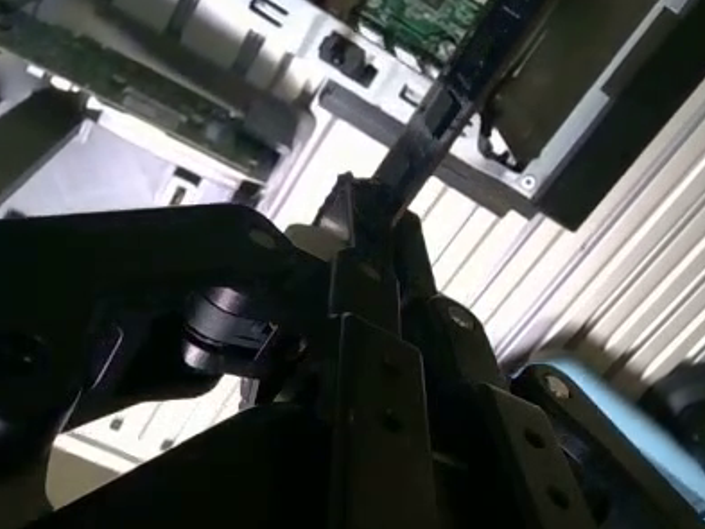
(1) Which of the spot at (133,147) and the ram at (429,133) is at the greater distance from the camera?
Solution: the spot at (133,147)
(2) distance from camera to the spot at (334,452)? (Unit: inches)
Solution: ~3.0 inches
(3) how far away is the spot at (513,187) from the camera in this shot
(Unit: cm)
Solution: ~24.7 centimetres
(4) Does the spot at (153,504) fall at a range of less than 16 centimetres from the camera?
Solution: yes
